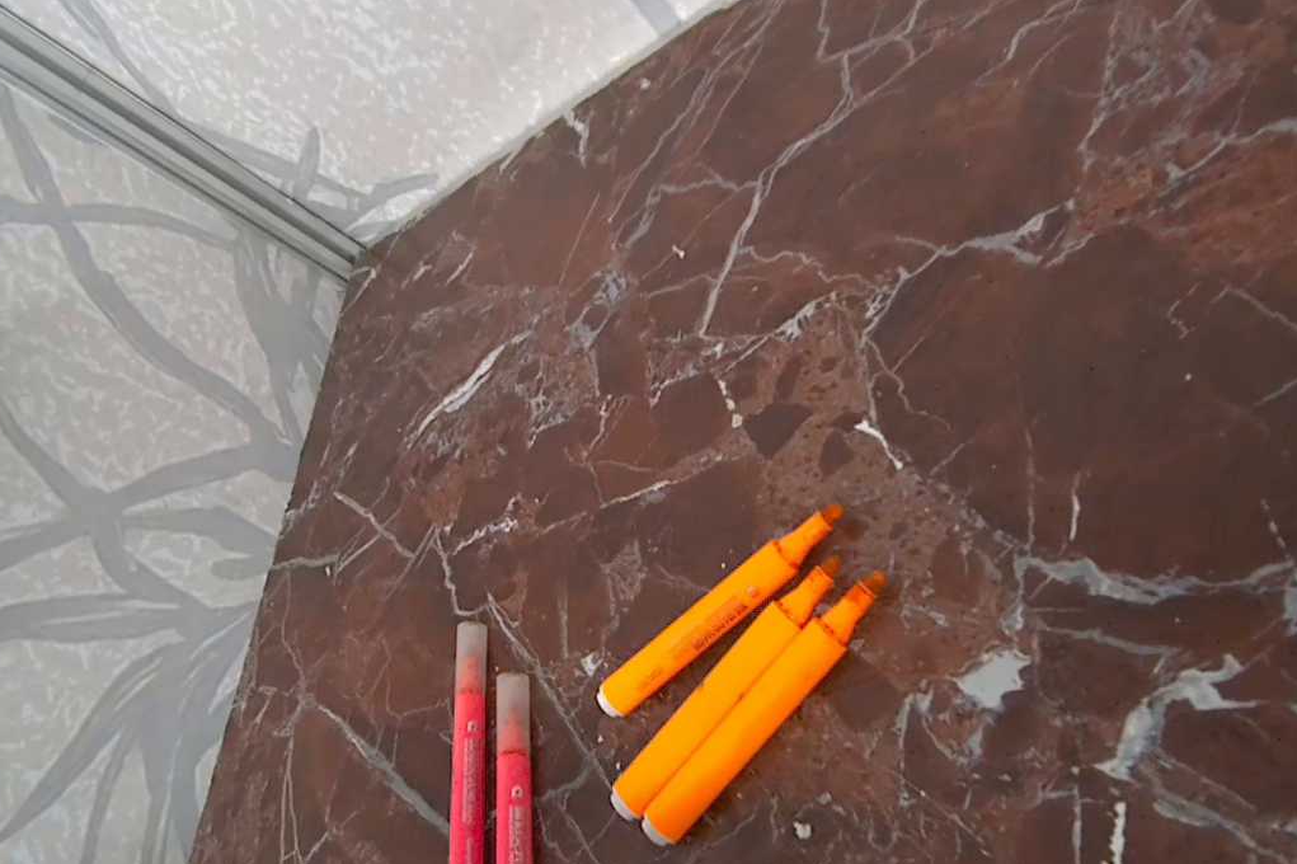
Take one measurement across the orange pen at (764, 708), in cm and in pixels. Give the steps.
Actual size ≈ 12.2 cm
Opposite edges: (650, 838), (882, 575)
Size in the image = sqrt((882 - 650)^2 + (838 - 575)^2) = 351 px
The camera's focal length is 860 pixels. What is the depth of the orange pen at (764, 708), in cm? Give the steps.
Distance from the camera = focal length * actual size / size in the image = 860 * 12.2 / 351 = 29.9 cm
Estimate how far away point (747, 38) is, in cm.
46.6
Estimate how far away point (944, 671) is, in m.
0.273
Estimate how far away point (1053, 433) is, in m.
0.274
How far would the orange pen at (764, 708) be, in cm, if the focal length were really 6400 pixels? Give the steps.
Distance from the camera = focal length * actual size / size in the image = 6400 * 12.2 / 351 = 222.5 cm
